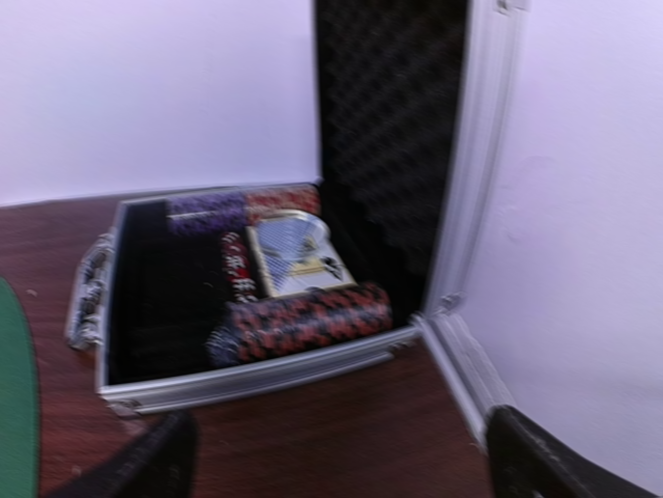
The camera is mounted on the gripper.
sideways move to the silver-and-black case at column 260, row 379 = Left by 4.7 centimeters.
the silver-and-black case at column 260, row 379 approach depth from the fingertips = 8.4 centimeters.
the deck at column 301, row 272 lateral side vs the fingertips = Left.
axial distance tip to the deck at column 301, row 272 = 17.5 centimeters.
